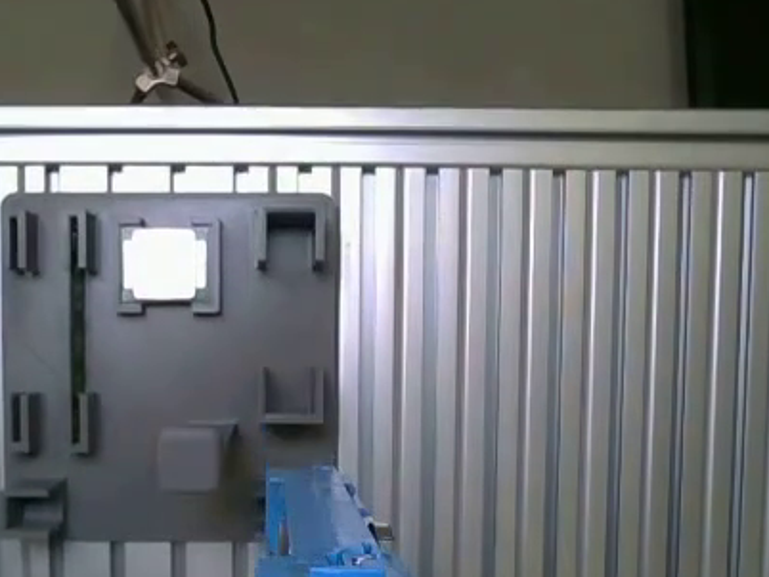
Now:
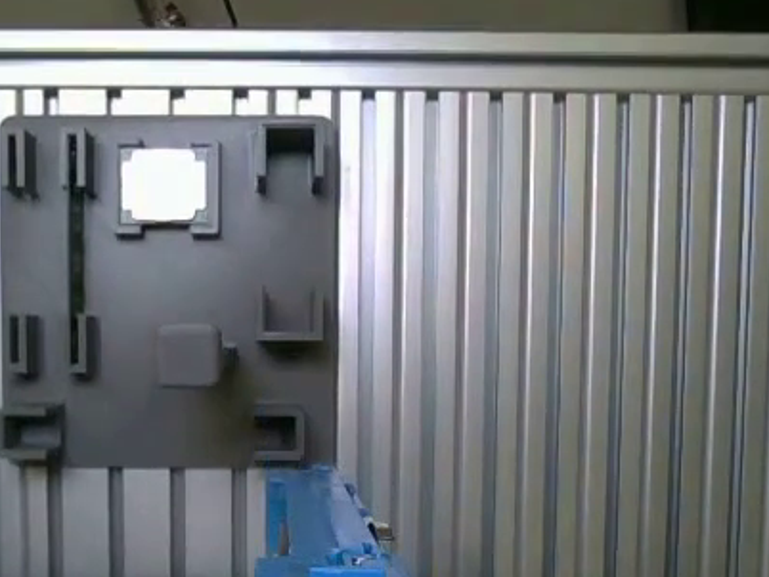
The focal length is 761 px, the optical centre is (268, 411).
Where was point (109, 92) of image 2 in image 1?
[110, 168]
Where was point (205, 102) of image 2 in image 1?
[206, 178]
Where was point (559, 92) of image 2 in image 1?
[559, 168]
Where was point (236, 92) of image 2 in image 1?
[236, 168]
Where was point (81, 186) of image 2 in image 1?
[82, 266]
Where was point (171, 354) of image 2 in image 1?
[172, 461]
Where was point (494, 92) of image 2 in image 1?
[494, 168]
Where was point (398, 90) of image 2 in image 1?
[399, 166]
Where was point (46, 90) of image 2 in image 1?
[48, 166]
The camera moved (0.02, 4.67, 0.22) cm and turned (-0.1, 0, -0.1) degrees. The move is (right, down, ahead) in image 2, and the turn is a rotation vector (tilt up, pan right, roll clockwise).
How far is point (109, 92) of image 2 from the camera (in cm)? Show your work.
Same point in image 1: (110, 168)
Lens distortion: small
With the camera's turn undone = (110, 168) rotated by (0.1, 0, 0.1) degrees = (110, 166)
Parallax in y = 166 - 92 = 74 px
Pixels from centre = 166 - 411 = -245 px
Depth = (focal length × move down - pixels from centre × move ahead) / parallax = (761 × 4.67 - (-245) × 0.22) / 74 = (3553.87 - (-53.9)) / 74 = 3607.77 / 74 = 48.8 cm
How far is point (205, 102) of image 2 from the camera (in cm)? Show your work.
Same point in image 1: (206, 178)
Lens distortion: small
With the camera's turn undone = (206, 178) rotated by (0.1, 0, 0.1) degrees = (206, 176)
Parallax in y = 176 - 102 = 74 px
Pixels from centre = 176 - 411 = -235 px
Depth = (focal length × move down - pixels from centre × move ahead) / parallax = (761 × 4.67 - (-235) × 0.22) / 74 = (3553.87 - (-51.7)) / 74 = 3605.57 / 74 = 48.7 cm
